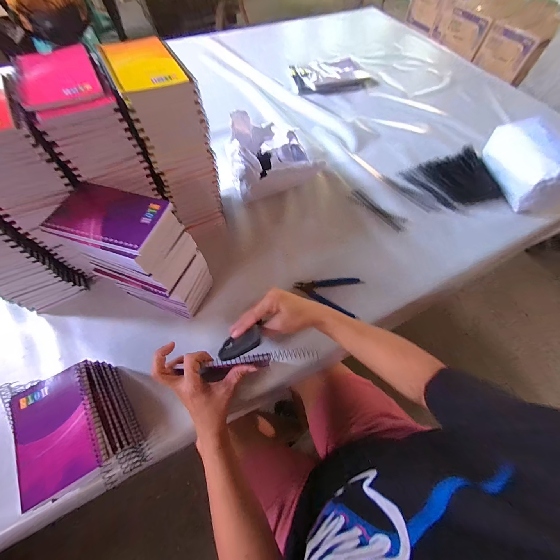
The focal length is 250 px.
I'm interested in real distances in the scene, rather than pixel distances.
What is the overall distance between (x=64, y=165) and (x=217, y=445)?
40.3cm

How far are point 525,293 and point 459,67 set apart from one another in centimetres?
121.1

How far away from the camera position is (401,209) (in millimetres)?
586

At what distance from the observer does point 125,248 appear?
291 millimetres

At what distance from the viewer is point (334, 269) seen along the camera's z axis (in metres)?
0.506

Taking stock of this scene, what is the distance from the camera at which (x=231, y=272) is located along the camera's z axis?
0.500 m

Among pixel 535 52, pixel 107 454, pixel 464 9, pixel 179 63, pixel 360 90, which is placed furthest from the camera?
pixel 464 9

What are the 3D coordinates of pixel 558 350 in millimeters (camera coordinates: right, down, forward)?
(1426, 359, 1303)

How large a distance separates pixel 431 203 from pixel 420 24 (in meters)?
2.015

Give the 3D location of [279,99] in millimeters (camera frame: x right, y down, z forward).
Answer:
(-2, -561, 791)

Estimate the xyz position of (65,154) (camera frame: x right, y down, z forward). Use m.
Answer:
(-0.259, -0.151, 0.308)

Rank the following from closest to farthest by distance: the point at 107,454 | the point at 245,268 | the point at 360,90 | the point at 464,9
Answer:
the point at 107,454, the point at 245,268, the point at 360,90, the point at 464,9

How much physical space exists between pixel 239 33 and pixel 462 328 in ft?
5.527

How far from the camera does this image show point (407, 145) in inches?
27.34

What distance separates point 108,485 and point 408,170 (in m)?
0.813

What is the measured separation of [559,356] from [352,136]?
62.02 inches

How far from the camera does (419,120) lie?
2.462ft

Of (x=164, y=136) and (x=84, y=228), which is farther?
(x=164, y=136)

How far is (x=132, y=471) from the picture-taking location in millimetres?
305

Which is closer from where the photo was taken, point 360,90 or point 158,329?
point 158,329

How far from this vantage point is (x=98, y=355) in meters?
0.417

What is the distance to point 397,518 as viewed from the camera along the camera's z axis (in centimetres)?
24.2

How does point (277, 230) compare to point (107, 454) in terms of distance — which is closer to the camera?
point (107, 454)
